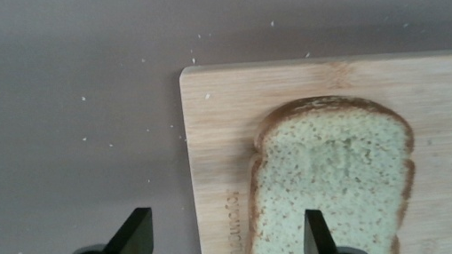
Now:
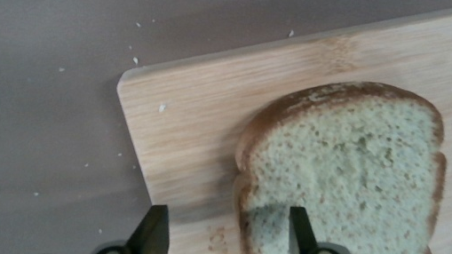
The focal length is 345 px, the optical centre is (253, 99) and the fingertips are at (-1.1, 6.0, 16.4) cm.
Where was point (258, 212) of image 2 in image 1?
[265, 181]
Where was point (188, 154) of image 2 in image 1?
[221, 132]
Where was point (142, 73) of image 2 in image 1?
[197, 70]
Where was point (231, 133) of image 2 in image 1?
[253, 121]
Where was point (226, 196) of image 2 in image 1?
[243, 168]
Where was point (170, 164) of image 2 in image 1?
[207, 138]
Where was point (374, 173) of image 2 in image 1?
[355, 167]
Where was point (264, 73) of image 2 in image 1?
[282, 81]
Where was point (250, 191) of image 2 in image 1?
[261, 164]
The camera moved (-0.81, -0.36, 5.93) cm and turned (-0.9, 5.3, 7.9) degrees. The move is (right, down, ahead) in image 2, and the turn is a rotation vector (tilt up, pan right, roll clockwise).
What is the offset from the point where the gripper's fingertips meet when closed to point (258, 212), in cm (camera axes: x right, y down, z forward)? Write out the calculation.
Match in image 1: (265, 181)
Lens distortion: small
With the camera's turn undone = (265, 181) rotated by (0.9, -5.3, -7.9) degrees = (244, 175)
Parallax in y = 175 − 212 = -37 px
Pixels from centre = 175 − 99 = 76 px
Depth = (focal length × move down − pixels from centre × move ahead) / parallax = (345 × (-0.36) − 76 × 5.93) / (-37) = (-124.2 − 450.68) / (-37) = -574.88 / (-37) = 15.5 cm
Right of the camera = (x − centre x) × depth / focal length = (258 − 253) × 15.5 / 345 = 0.2 cm
Down from the camera = (y − centre y) × depth / focal length = (212 − 99) × 15.5 / 345 = 5.1 cm
From the fingertips = (right, down, depth) − fingertips = (0.2, 5.1, 15.5) − (-1.1, 6.0, 16.4) = (1.3, -0.9, -0.9) cm
Between the fingers? yes
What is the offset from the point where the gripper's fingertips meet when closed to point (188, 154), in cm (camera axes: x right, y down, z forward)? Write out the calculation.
Match in image 1: (221, 132)
Lens distortion: small
With the camera's turn undone = (221, 132) rotated by (0.9, -5.3, -7.9) degrees = (193, 133)
Parallax in y = 133 − 154 = -21 px
Pixels from centre = 133 − 99 = 34 px
Depth = (focal length × move down − pixels from centre × move ahead) / parallax = (345 × (-0.36) − 34 × 5.93) / (-21) = (-124.2 − 201.62) / (-21) = -325.82 / (-21) = 15.5 cm
Right of the camera = (x − centre x) × depth / focal length = (188 − 253) × 15.5 / 345 = -2.9 cm
Down from the camera = (y − centre y) × depth / focal length = (154 − 99) × 15.5 / 345 = 2.5 cm
From the fingertips = (right, down, depth) − fingertips = (-2.9, 2.5, 15.5) − (-1.1, 6.0, 16.4) = (-1.8, -3.5, -0.9) cm
Between the fingers? no
